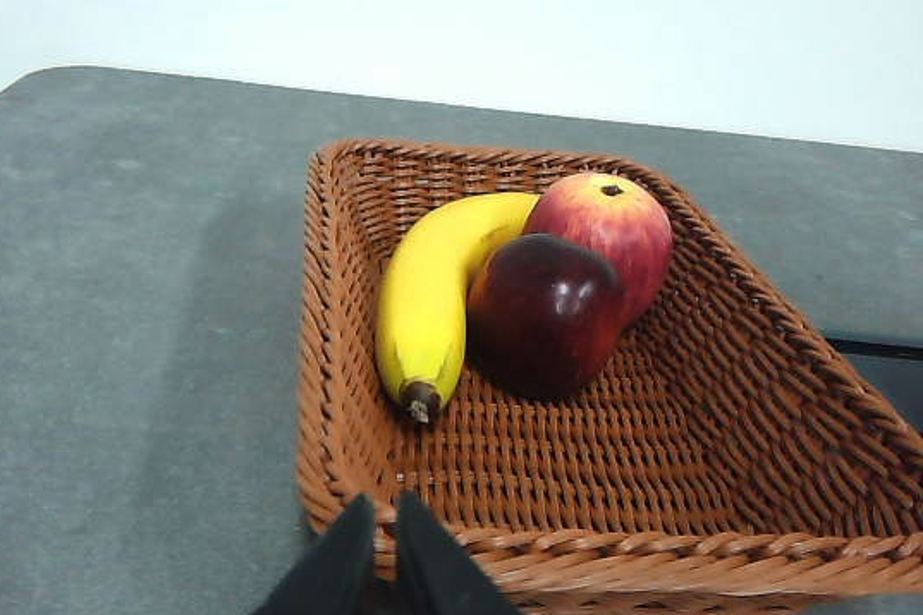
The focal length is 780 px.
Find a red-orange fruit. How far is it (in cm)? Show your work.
Position in the image: (607, 224)
Edge pixels: (556, 183), (662, 284)
Apparent span = √((662 − 556)² + (284 − 183)²) = 146 px
Real span ≈ 6.6 cm
Depth = focal length × real span / apparent span = 780 × 6.6 / 146 = 35.3 cm
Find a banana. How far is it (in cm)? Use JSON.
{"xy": [435, 296], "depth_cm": 31.5}
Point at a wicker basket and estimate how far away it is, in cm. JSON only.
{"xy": [631, 560], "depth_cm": 19.7}
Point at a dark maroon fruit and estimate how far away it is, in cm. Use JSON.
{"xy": [545, 310], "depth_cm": 30.2}
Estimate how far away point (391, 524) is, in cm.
19.3
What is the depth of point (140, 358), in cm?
34.6
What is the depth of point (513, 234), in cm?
38.3
